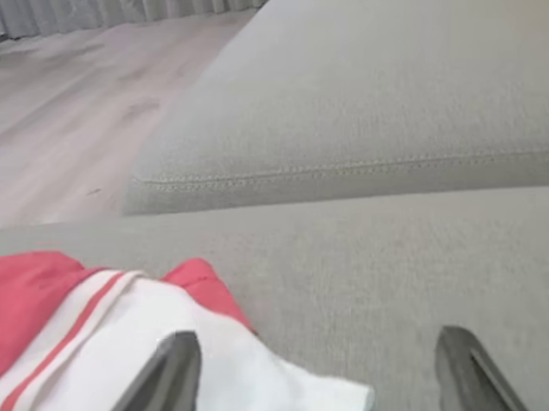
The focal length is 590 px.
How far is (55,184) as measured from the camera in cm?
153.5

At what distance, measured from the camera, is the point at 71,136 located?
187.0 centimetres

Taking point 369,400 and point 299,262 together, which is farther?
point 299,262

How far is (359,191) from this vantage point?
512 millimetres

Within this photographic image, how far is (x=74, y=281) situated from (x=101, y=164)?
1434 millimetres

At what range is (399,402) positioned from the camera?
0.190 metres

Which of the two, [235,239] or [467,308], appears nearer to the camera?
[467,308]

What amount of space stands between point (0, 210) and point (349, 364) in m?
1.407

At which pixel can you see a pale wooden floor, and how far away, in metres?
(23,122), 2.108 metres

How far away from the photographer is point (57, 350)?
0.667ft

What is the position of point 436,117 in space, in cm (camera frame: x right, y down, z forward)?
(14.5, -7.7, 53.1)

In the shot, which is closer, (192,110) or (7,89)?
(192,110)

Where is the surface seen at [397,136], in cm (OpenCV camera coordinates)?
(10.8, -5.9, 52.2)

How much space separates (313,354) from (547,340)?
88 millimetres

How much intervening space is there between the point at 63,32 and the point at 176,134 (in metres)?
3.563

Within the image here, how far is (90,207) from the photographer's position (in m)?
1.354

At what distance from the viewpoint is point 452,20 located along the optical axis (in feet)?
2.625

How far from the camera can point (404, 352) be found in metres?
0.212
